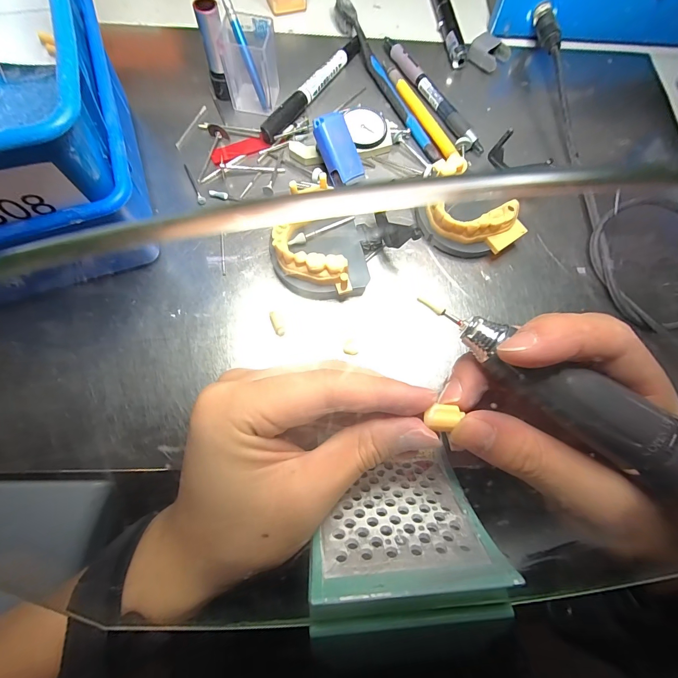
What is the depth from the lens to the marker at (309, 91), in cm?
27.4
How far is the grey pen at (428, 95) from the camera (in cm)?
27.6
